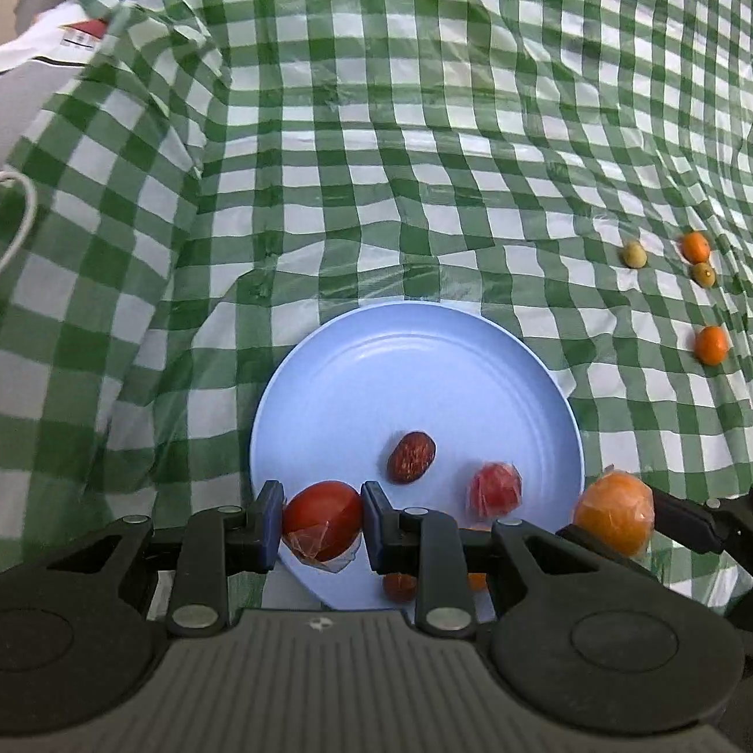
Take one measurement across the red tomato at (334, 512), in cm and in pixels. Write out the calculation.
Real size ≈ 2.8 cm
Endpoints: (289, 546), (359, 494)
Apparent size = √((359 - 289)² + (546 - 494)²) = 87 px
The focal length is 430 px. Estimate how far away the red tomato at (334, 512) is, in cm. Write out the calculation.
Distance from the camera = focal length · real size / apparent size = 430 · 2.8 / 87 = 13.8 cm
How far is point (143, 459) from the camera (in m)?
0.240
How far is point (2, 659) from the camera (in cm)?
3.8
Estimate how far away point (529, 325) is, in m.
0.298
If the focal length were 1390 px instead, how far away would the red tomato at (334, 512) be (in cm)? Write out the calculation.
Distance from the camera = focal length · real size / apparent size = 1390 · 2.8 / 87 = 44.7 cm
